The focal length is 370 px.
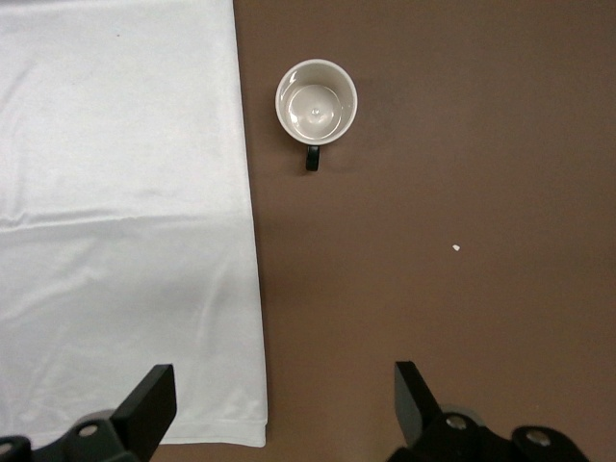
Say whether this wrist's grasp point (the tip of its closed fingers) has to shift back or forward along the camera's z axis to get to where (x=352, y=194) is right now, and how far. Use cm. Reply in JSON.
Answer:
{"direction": "forward", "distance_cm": 36.4}

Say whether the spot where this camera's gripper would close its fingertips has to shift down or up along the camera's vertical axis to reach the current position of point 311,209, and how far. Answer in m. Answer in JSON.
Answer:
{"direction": "up", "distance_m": 0.093}

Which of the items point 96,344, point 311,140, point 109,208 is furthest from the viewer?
point 96,344

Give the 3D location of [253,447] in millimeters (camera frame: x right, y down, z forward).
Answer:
(-92, 347, 597)

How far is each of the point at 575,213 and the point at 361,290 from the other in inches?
12.75

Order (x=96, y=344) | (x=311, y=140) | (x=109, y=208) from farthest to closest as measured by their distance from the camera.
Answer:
(x=96, y=344) > (x=109, y=208) > (x=311, y=140)

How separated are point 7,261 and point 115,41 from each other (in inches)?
14.14

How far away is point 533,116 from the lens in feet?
1.658

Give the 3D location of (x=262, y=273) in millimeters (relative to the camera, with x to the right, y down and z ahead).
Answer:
(-71, 61, 550)

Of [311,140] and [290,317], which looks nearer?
[311,140]

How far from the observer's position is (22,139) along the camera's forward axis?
20.52 inches

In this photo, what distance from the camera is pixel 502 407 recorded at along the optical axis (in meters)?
0.580

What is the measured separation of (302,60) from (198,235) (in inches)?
11.18

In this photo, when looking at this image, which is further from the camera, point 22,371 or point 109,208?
point 22,371

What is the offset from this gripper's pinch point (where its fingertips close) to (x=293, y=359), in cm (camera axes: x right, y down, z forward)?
(-1.6, 13.6, 40.8)

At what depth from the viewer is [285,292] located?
55.4 cm

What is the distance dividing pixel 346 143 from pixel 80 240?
1.354 feet

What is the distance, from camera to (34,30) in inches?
19.59

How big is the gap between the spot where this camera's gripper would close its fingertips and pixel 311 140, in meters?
0.372

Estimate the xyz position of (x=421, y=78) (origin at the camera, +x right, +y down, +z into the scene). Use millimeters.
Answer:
(149, -208, 500)

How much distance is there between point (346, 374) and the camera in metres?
0.575

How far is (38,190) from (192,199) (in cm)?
22.6

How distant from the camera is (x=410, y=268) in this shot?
544mm

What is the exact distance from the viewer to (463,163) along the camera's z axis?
518 mm

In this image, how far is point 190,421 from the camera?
58.9cm

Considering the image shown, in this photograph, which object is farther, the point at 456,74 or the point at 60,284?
the point at 60,284

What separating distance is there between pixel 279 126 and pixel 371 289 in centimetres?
26.8
